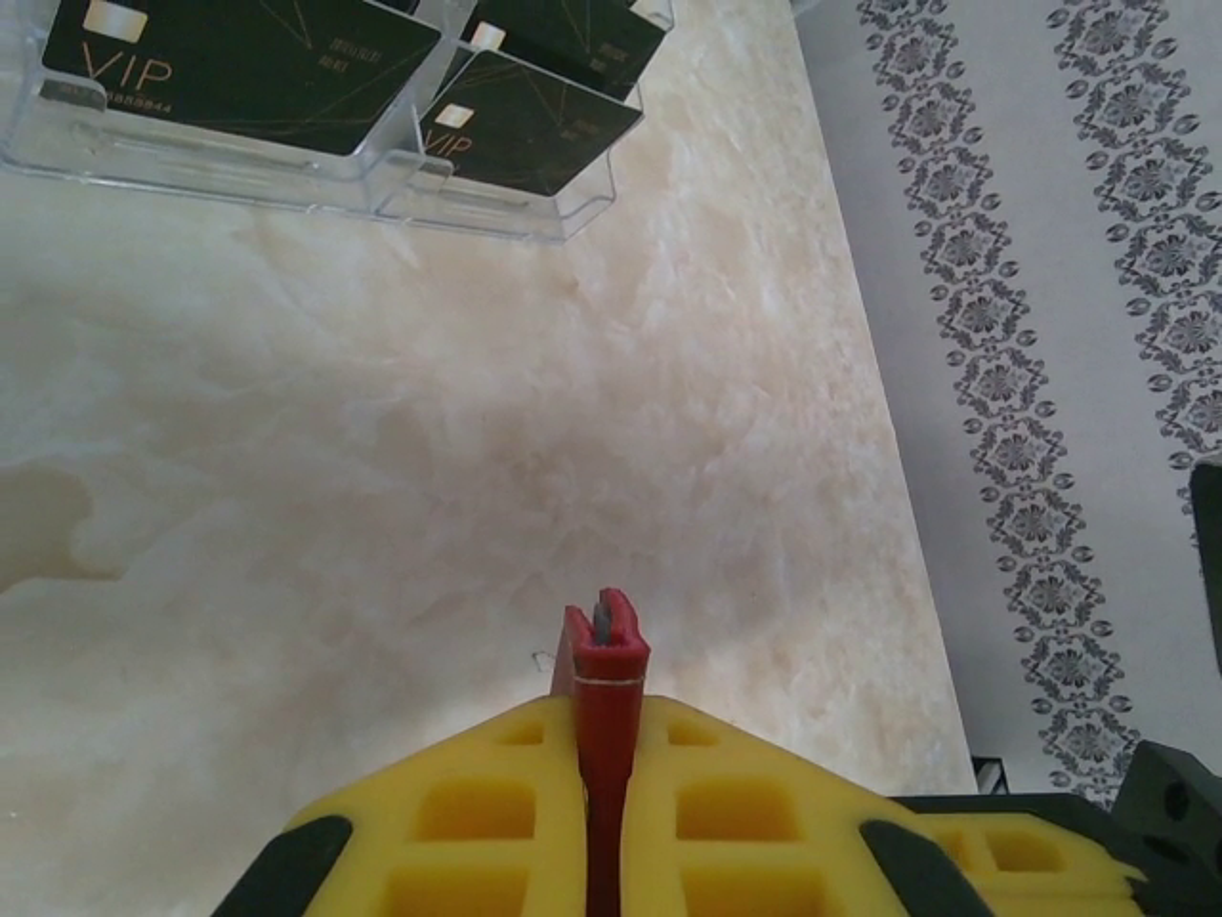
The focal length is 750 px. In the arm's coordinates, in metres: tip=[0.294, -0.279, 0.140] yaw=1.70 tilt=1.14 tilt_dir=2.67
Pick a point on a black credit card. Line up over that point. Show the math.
Black credit card: at (596, 42)
Spot straight below the gripper: (171, 749)
Error right in the image ≈ 0.061 m
Error up in the image ≈ 0.228 m
Image right, in the arm's axes = (cos(yaw), sin(yaw)) = (cos(1.70), sin(1.70)) = (-0.129, 0.992)
Image up, in the arm's axes = (-sin(yaw), cos(yaw)) = (-0.992, -0.129)
Move = error right × image right + error up × image up = 0.061 × (-0.129, 0.992) + 0.228 × (-0.992, -0.129) = (-0.234, 0.031) m
Target = tip + move = (0.294, -0.279) + (-0.234, 0.031) = (0.060, -0.248) m
Distance to move = √((-0.234)² + 0.031²) = 0.236 m
Lined up already (within 0.02 m)? 0.236 ≥ 0.02, so no
